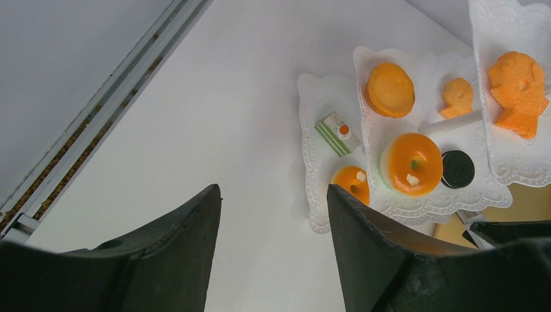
Prompt: Tell me the distance from the viewpoint to pixel column 420, row 236. In millimetres, please. Format: JSON
Response: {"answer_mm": 81}

Prompt: Distance of pixel column 256, row 141 relative to pixel column 28, row 190, in millimetres? Format: JSON
Response: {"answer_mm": 304}

Prompt: Can you tell me whether pixel column 236, row 199 or pixel column 384, row 146 is closer to the camera? Format: JSON
Response: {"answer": "pixel column 384, row 146"}

